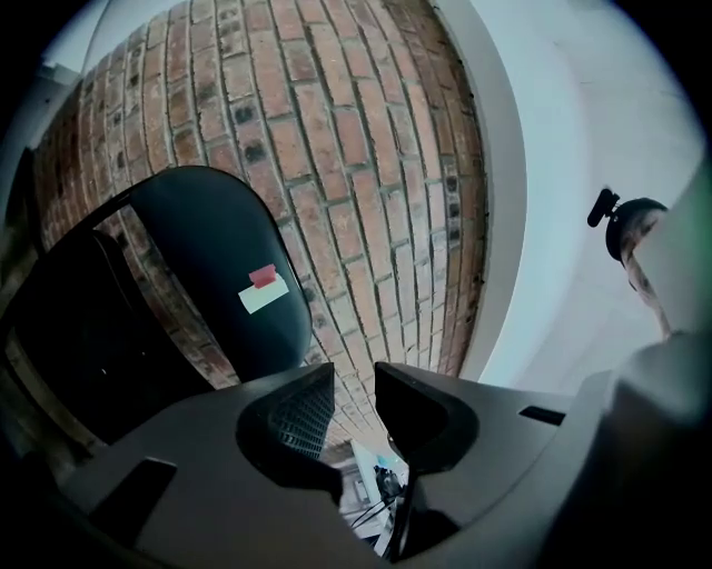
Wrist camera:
| measured depth of point <381, 349> | 19 inches |
| point <238, 150> observed depth | 8 inches |
| depth at point <330, 310> | 15 inches |
| the backrest at pixel <217, 267> observed depth | 8 inches |
| point <248, 301> observed depth | 10 inches |
| point <365, 303>/point <241, 291> closer to camera | point <241, 291> |
